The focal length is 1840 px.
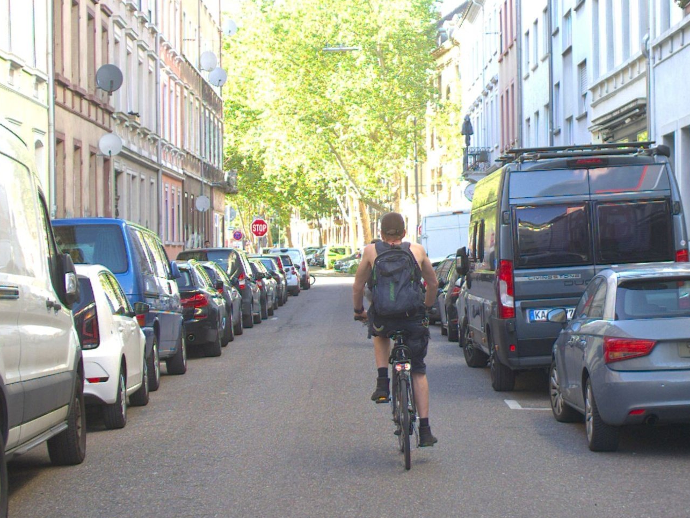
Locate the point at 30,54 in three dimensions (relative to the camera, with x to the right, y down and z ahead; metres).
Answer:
(-5.83, -3.78, 34.34)

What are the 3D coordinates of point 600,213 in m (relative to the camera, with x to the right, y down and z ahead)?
(2.62, -0.47, 18.88)

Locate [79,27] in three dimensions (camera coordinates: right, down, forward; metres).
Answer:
(-5.88, -5.10, 40.89)

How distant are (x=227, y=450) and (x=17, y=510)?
4.17 metres

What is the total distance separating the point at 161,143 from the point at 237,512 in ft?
151

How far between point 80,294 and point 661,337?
430 centimetres

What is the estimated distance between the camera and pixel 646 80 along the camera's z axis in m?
36.4

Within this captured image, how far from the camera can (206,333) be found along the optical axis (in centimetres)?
2722

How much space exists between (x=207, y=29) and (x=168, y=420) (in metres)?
57.5

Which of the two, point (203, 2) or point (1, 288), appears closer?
point (1, 288)

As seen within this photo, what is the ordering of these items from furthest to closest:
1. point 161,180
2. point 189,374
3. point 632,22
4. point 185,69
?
point 185,69
point 161,180
point 632,22
point 189,374

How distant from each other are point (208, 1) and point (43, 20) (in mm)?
37198

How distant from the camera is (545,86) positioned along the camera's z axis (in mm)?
57072

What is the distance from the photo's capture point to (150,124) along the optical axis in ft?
174

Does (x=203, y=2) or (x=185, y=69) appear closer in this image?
(x=185, y=69)

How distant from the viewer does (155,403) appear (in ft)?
61.4

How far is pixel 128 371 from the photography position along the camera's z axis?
52.8ft

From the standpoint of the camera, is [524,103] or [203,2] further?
[203,2]

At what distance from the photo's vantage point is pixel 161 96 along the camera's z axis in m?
56.5

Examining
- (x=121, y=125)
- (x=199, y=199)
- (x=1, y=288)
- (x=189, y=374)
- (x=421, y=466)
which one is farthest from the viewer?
(x=199, y=199)

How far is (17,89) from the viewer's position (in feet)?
110

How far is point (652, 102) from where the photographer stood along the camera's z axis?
33775mm

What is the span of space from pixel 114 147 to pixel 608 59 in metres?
12.6
